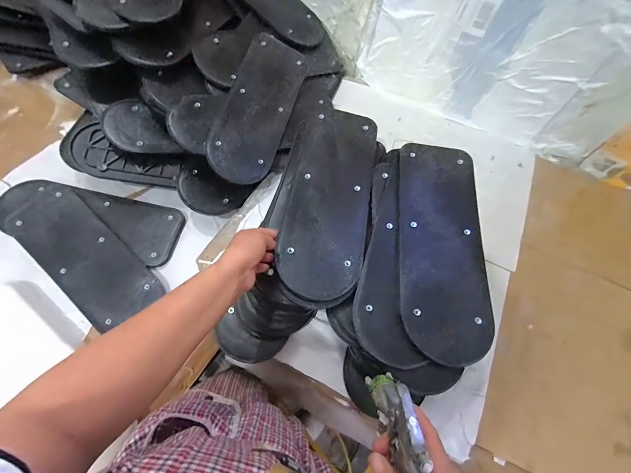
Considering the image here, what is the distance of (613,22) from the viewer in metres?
0.548

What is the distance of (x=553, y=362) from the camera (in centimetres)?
57.0

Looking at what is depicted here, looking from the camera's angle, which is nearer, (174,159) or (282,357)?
(282,357)

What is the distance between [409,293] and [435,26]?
65.2cm

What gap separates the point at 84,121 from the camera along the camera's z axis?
0.715 metres

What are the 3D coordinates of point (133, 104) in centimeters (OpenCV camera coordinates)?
(-42.8, -31.1, 68.3)

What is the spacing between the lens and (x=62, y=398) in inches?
9.44

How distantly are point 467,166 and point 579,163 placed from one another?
0.425m

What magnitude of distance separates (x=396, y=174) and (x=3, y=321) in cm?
87.3

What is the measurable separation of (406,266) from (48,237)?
764 millimetres

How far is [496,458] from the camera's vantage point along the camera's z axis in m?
0.515

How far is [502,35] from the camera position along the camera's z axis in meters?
0.654

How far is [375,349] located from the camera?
0.443 metres

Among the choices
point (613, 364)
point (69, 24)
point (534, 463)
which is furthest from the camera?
point (69, 24)

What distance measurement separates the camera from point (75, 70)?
0.708m

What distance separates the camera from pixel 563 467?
509mm

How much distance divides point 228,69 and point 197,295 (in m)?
0.599

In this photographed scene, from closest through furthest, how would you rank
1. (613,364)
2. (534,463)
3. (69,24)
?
(534,463) < (613,364) < (69,24)

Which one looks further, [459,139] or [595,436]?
[459,139]

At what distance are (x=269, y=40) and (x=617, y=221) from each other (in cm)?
95.5

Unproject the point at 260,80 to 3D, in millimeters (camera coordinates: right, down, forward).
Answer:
(-137, -388, 721)

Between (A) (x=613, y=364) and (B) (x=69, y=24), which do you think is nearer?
(A) (x=613, y=364)

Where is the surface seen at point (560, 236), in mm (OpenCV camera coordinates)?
(582, 0, 690)
